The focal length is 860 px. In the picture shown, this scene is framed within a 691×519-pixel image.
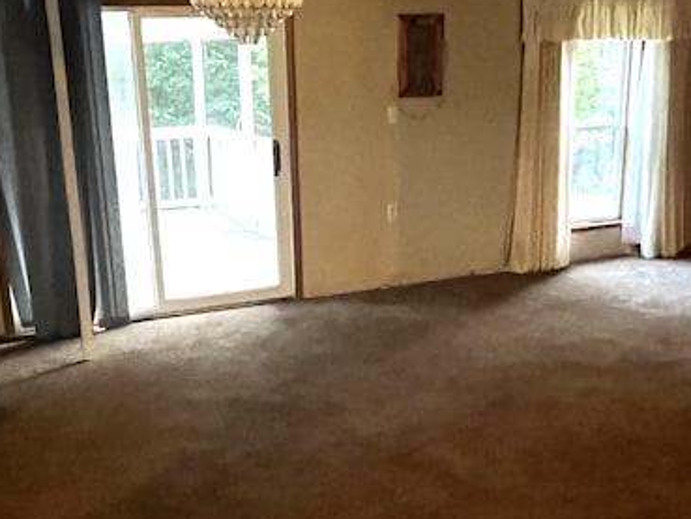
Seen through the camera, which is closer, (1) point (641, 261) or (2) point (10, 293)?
(2) point (10, 293)

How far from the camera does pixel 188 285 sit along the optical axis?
5784 mm

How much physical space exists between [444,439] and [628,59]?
13.3ft

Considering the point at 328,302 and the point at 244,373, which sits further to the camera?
the point at 328,302

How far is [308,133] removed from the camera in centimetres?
551

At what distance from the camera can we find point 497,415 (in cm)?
386

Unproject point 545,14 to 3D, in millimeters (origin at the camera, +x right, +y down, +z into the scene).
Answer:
(1378, -1682, 5926)

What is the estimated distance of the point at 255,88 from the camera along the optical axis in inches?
219

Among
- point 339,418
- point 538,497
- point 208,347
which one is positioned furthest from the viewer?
point 208,347

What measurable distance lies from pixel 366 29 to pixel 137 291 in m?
2.24

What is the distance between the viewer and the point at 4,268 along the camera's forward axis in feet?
16.2

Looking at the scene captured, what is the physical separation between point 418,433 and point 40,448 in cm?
161

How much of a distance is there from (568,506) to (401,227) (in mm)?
3109

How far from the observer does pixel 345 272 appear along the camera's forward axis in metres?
5.84

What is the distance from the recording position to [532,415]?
12.6 feet

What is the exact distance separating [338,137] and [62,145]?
1.84 metres

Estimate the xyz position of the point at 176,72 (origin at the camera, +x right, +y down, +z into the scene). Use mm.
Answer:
(-1064, -1183, 5545)

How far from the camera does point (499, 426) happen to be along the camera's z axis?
3.75m

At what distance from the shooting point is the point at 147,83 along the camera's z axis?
5.14m

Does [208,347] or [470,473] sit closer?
[470,473]

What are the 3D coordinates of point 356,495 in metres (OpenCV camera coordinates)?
(0.04, 0.89, 3.20)

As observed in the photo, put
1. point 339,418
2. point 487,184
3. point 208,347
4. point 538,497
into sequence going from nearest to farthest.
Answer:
point 538,497 < point 339,418 < point 208,347 < point 487,184

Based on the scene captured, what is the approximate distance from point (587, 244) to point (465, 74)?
1711mm
